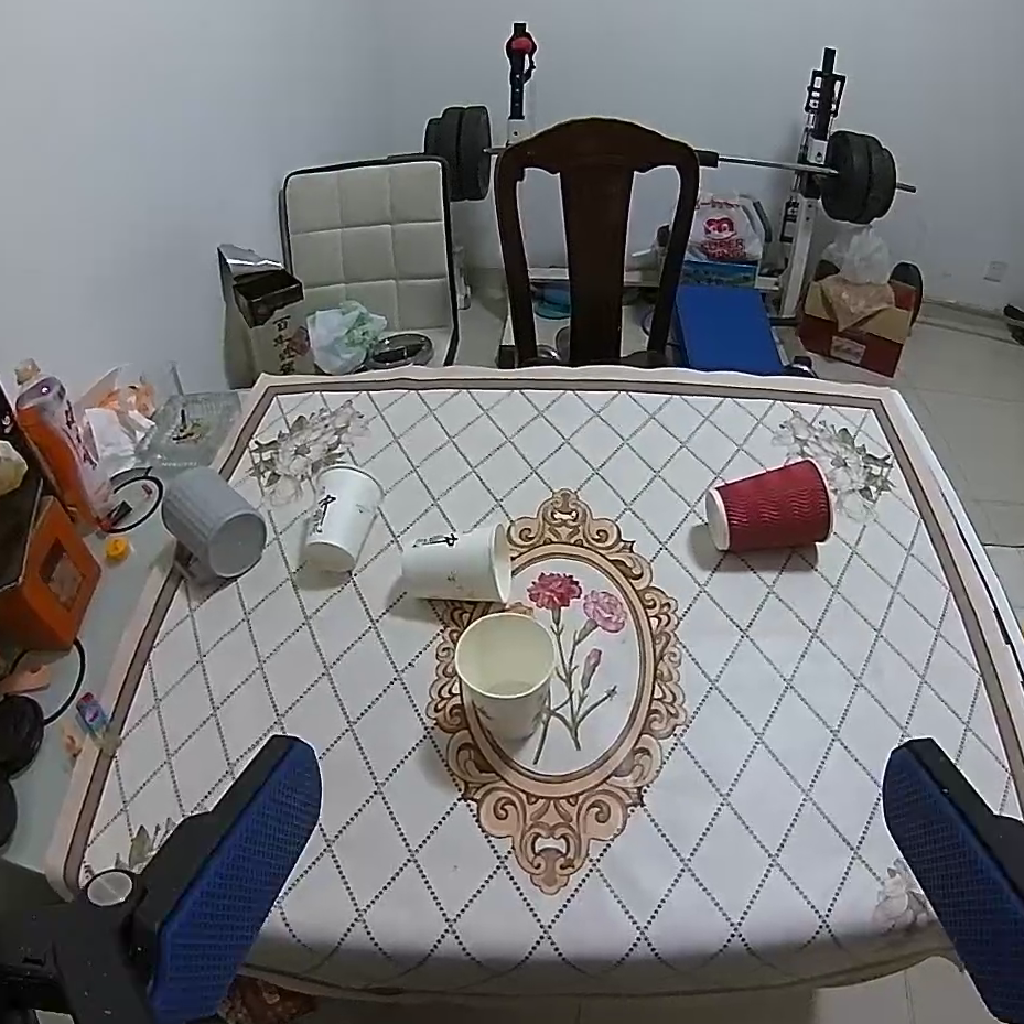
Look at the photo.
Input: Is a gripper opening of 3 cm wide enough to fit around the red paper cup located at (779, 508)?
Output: no
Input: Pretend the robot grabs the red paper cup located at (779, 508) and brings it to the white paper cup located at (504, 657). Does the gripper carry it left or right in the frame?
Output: left
